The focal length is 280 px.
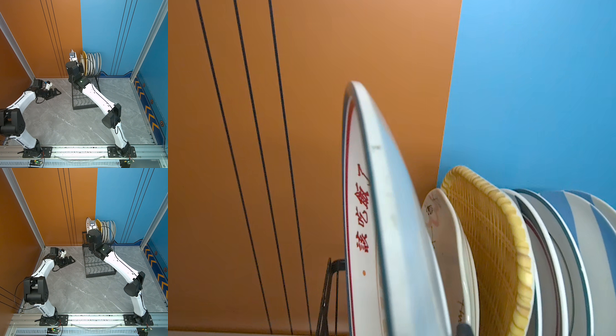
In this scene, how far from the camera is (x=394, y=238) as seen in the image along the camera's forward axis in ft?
0.226

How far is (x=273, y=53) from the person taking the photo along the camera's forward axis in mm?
360

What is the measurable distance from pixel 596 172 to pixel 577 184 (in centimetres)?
3.1

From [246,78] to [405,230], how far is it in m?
0.367

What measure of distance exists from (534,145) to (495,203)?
0.199 m

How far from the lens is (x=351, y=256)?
7.76 inches

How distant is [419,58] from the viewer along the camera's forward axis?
1.112ft

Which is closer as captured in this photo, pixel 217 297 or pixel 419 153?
pixel 419 153

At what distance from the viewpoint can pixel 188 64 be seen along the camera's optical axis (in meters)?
0.379

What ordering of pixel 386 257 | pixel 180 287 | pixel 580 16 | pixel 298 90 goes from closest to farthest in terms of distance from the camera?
pixel 386 257 < pixel 580 16 < pixel 298 90 < pixel 180 287

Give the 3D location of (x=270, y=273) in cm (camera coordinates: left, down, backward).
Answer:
(19.8, 16.7, -51.2)

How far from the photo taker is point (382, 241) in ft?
0.227

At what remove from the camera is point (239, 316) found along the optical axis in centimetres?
56.7

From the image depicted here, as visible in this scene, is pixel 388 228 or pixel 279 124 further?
pixel 279 124

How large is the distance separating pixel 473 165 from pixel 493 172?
0.033 metres

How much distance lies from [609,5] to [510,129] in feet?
0.549

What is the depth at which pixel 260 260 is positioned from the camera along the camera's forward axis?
501 mm

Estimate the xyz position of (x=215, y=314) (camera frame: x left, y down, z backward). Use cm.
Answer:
(31.2, 25.2, -56.8)

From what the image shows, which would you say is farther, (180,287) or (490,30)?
(180,287)

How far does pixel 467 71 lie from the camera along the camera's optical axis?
337mm

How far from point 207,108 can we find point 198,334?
15.91 inches

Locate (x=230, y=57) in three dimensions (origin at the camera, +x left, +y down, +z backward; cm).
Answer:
(18.0, -11.7, -36.9)

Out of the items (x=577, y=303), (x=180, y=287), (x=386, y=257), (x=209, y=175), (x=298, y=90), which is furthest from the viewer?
(x=180, y=287)
